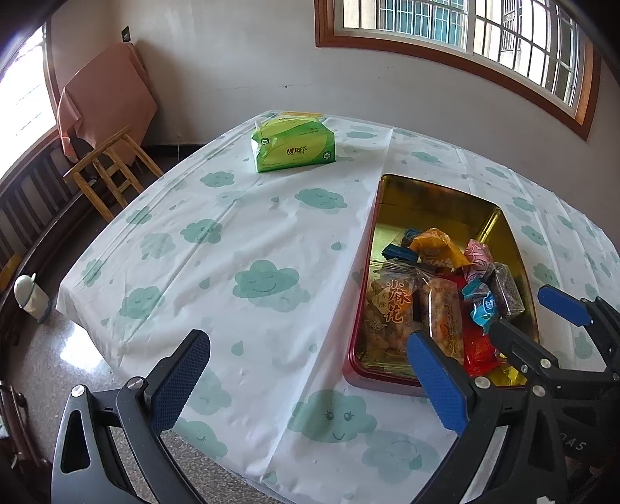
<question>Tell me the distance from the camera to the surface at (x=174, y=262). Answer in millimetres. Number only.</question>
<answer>258</answer>
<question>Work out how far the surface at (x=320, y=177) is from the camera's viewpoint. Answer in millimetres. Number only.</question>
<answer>353</answer>
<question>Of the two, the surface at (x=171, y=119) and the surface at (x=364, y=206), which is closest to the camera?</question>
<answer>surface at (x=364, y=206)</answer>
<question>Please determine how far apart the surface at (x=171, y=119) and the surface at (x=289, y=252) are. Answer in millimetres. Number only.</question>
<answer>2094</answer>
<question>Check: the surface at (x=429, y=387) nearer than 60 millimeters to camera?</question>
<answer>no</answer>
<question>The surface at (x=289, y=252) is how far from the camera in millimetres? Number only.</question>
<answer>263</answer>
